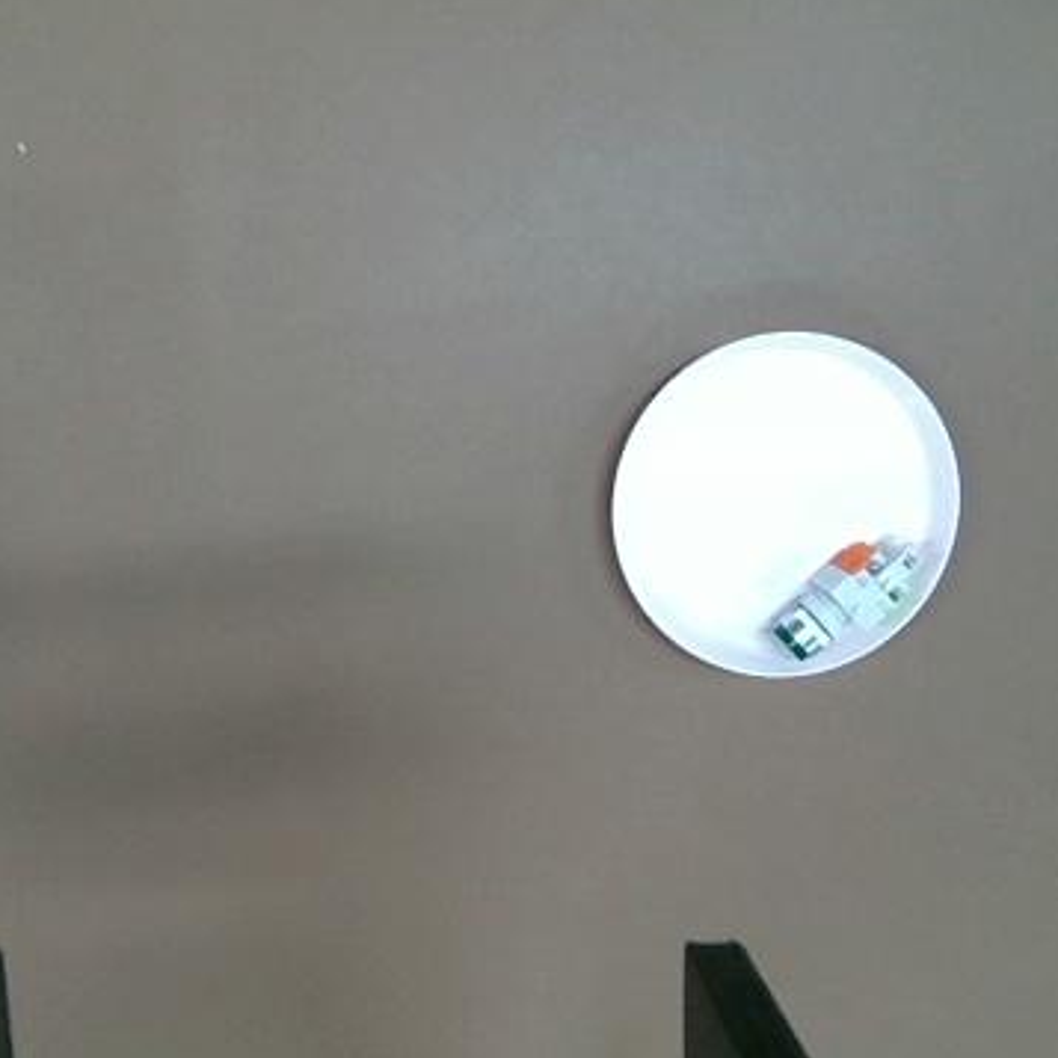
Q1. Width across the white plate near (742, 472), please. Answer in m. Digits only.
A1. 0.190

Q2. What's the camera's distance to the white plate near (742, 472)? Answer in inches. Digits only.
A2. 24.4

